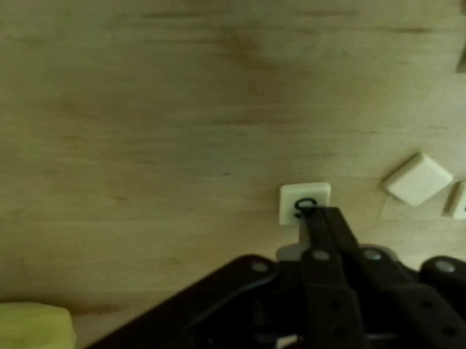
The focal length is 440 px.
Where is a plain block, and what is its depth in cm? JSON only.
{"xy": [418, 179], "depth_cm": 16.4}
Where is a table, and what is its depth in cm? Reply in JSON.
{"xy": [140, 155], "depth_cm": 14.9}
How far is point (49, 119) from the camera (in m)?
0.14
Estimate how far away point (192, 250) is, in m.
0.18
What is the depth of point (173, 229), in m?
0.17
